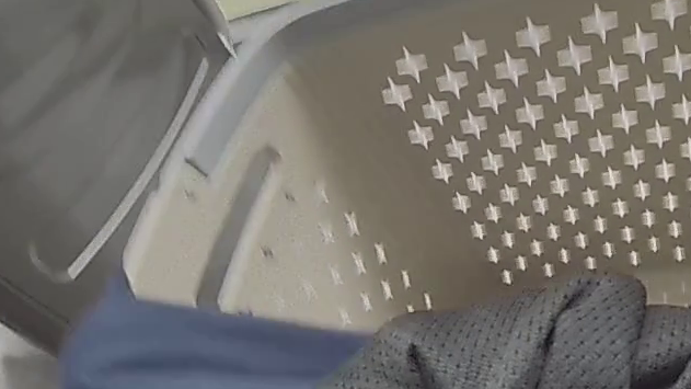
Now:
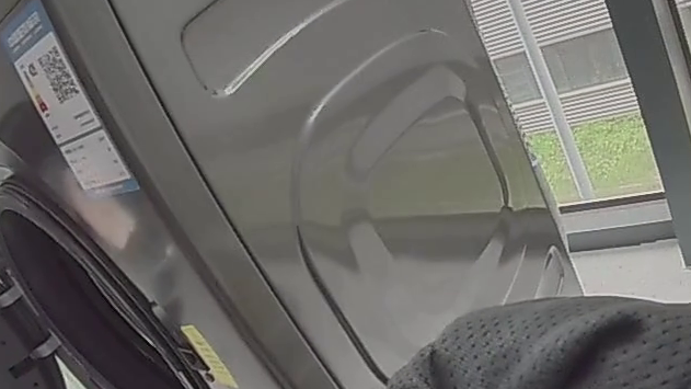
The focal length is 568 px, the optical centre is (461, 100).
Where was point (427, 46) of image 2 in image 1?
out of view
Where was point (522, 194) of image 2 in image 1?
out of view
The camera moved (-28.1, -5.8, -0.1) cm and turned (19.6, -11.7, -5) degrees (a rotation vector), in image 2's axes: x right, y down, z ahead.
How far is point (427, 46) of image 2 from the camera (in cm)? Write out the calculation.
Match in image 1: out of view, so can't triangulate
Depth: about 50.5 cm
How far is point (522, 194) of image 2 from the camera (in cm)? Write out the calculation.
Match in image 1: out of view, so can't triangulate
Depth: about 59.6 cm
